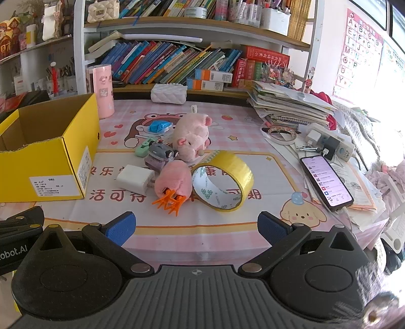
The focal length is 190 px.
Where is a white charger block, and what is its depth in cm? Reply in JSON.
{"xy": [135, 182], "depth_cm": 28.9}
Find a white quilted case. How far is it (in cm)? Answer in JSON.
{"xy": [168, 94], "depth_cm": 61.2}
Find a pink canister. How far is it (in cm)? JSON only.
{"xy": [102, 91], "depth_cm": 47.5}
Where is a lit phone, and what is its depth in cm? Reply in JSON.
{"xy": [325, 182], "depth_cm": 34.5}
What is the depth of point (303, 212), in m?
0.297
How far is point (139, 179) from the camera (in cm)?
29.3
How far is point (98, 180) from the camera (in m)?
0.315
